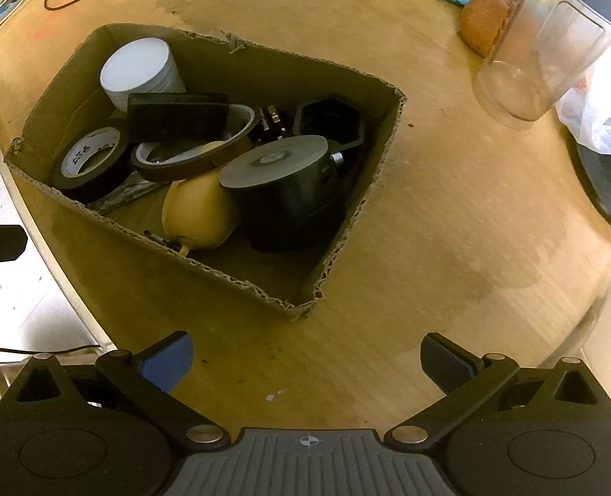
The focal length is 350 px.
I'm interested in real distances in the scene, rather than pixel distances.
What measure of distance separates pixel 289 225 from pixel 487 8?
28.9cm

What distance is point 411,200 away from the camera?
0.240 meters

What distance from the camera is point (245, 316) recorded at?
0.713 feet

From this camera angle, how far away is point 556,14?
0.142m

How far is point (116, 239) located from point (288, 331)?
0.141m

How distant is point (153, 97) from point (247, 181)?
0.330ft

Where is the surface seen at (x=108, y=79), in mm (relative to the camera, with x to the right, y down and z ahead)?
(-133, -114, 189)

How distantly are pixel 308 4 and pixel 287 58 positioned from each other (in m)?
0.176

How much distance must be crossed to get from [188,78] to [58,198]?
13.4 cm

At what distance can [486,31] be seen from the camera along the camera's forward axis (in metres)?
0.249

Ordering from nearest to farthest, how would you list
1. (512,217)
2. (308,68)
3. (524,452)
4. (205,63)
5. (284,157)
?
1. (524,452)
2. (284,157)
3. (308,68)
4. (205,63)
5. (512,217)

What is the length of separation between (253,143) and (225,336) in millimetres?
122

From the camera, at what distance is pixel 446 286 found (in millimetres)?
224

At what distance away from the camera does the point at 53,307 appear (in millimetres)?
216

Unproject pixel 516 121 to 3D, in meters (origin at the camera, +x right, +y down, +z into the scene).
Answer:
(0.184, -0.111, 0.250)

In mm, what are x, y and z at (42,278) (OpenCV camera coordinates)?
(-212, 24, 222)

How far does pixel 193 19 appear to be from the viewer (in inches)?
11.52

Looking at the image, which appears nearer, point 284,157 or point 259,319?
point 284,157

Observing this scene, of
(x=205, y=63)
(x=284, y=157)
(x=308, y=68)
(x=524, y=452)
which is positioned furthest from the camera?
(x=205, y=63)

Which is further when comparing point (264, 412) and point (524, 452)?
point (264, 412)

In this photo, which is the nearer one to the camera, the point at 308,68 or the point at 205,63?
the point at 308,68

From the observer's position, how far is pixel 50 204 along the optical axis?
23.7cm

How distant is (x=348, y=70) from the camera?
18.1cm
